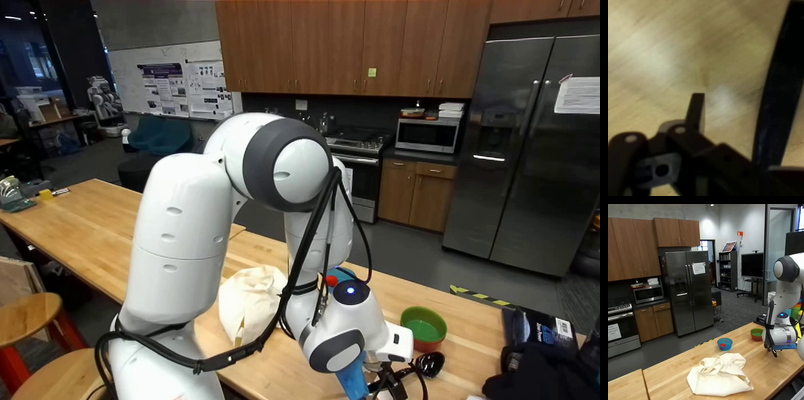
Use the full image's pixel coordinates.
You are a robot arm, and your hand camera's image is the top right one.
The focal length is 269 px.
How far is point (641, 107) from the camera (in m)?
0.178
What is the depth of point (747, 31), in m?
0.140
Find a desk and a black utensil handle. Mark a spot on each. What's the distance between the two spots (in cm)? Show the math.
Desk: at (641, 18), depth ≈ 13.8 cm
Black utensil handle: at (789, 69), depth ≈ 15.2 cm
Difference in the image plane ≈ 8.3 cm
Depth difference = 15.2 − 13.8 = 1.4 cm
Distance = √(difference in the image plane² + depth difference²) = √(8.3² + 1.4²) = 8.4 cm
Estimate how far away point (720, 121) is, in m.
0.183
